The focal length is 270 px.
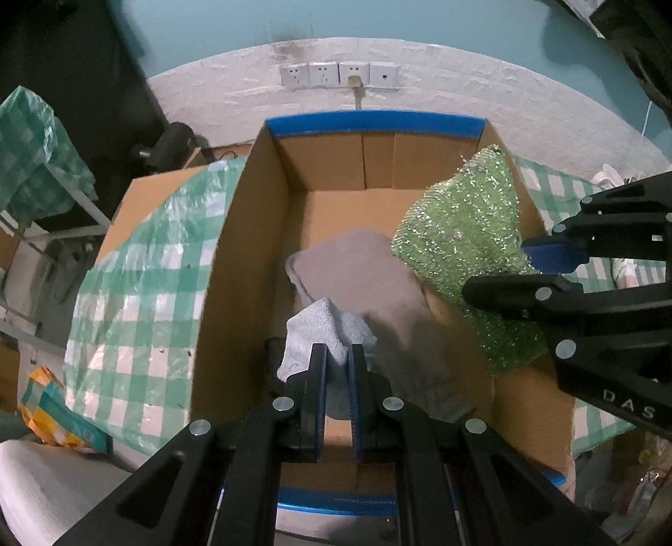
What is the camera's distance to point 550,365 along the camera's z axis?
0.422 feet

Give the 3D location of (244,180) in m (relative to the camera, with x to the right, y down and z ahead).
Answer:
(-0.074, -0.075, 0.201)

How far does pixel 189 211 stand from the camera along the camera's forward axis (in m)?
0.325

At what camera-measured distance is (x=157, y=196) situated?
0.340 meters

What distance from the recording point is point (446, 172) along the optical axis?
277 millimetres

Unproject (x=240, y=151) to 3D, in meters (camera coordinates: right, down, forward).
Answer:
(-0.355, -0.460, 0.901)

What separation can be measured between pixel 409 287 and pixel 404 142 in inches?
5.77

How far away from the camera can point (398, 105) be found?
68.4 centimetres

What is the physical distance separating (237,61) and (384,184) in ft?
2.235

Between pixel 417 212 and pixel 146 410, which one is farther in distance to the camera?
pixel 146 410

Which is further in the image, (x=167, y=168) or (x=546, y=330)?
(x=167, y=168)

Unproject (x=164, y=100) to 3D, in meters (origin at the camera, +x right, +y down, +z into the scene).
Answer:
(-0.610, -0.625, 0.673)

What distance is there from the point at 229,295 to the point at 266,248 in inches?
3.16

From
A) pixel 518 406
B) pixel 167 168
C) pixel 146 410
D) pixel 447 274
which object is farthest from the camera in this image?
pixel 167 168

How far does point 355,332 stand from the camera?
0.132 m

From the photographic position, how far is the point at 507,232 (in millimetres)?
98

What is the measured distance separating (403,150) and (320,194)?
114 millimetres

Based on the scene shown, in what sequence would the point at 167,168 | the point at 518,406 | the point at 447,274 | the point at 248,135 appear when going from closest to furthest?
the point at 447,274 < the point at 518,406 < the point at 167,168 < the point at 248,135

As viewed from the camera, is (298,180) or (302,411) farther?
(298,180)

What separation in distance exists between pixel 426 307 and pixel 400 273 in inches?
1.51

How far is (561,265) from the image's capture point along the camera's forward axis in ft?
0.297

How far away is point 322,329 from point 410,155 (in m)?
0.221

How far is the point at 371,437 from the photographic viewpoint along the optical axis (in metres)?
0.066
